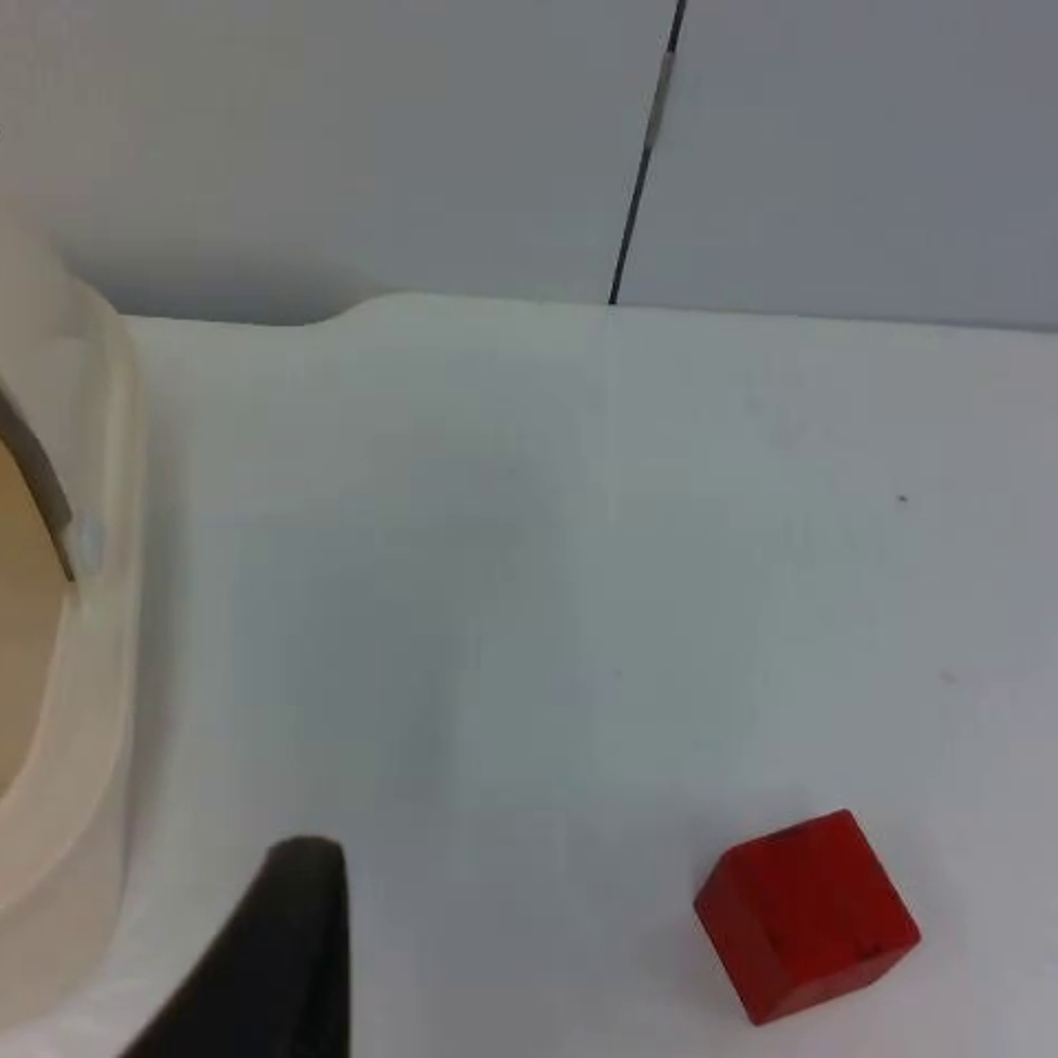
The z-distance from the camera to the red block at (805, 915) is 45 cm.
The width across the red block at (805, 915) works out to 7 cm.
